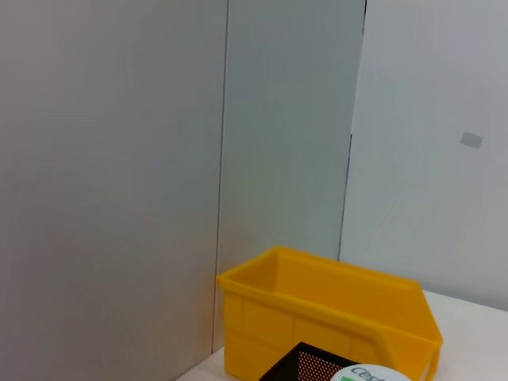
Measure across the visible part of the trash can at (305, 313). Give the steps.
True span ≈ 23.0 cm
Edges: (223, 313), (431, 313)
Apparent span = 431 − 223 = 208 px
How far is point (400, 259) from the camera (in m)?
0.87
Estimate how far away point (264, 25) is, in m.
0.58
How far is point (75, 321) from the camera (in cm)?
41.1
